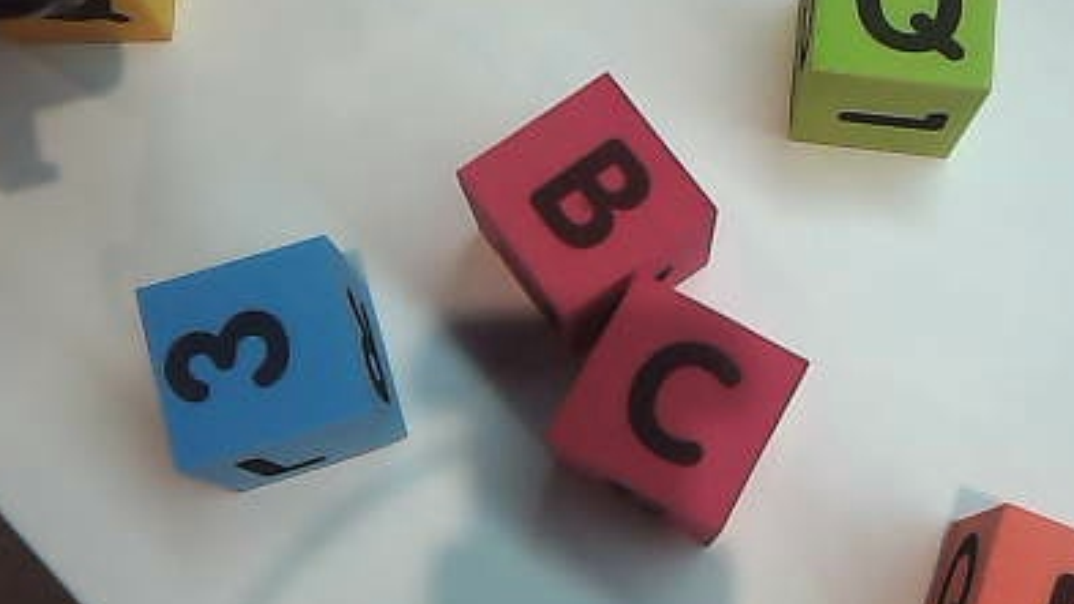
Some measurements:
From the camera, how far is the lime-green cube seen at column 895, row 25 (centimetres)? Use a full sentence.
Along the camera's viewing axis, the lime-green cube seen at column 895, row 25 is 34 cm out.
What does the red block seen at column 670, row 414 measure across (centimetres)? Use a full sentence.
The red block seen at column 670, row 414 has a width of 5 cm.
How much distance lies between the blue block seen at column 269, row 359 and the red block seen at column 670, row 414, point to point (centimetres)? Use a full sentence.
The segment joining the blue block seen at column 269, row 359 and the red block seen at column 670, row 414 has a length of 10 cm.
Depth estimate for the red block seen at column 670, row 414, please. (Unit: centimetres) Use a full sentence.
The red block seen at column 670, row 414 has a depth from the camera of 31 cm.
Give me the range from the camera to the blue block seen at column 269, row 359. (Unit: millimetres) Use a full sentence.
The range from the camera to the blue block seen at column 269, row 359 is 314 mm.
